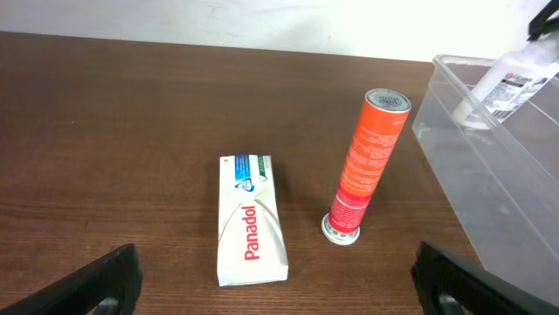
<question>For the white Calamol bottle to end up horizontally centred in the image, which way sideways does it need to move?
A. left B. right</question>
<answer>A.</answer>
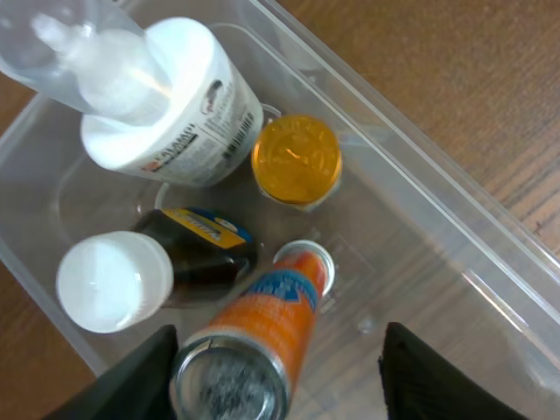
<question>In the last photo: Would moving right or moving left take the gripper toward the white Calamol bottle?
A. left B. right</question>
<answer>A.</answer>
